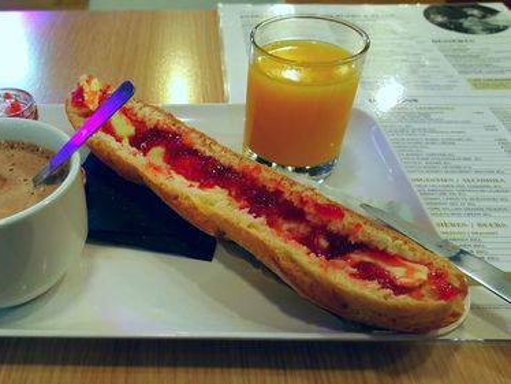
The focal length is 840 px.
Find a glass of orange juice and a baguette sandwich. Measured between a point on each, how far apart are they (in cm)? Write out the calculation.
Glass of orange juice: pixel (301, 90), depth ≈ 46.7 cm
Baguette sandwich: pixel (276, 220), depth ≈ 42.6 cm
Offset across the image ≈ 7.3 cm
Depth offset = 46.7 − 42.6 = 4.1 cm
Straight-line distance = √(offset across the image² + depth offset²) = √(7.3² + 4.1²) = 8.4 cm
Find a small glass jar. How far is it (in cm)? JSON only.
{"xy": [4, 104], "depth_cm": 53.2}
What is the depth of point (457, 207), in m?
0.477
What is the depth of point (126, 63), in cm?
63.3
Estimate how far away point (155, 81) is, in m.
0.609
